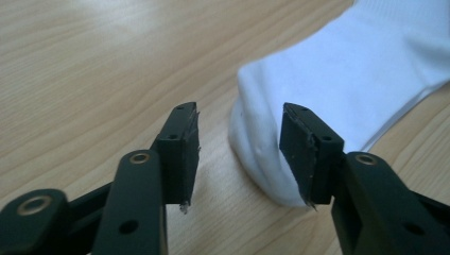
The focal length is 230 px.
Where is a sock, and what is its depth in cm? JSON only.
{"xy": [361, 70], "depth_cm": 16.0}
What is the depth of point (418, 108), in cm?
15.7
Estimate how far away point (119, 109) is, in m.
0.153
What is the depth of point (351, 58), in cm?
16.4
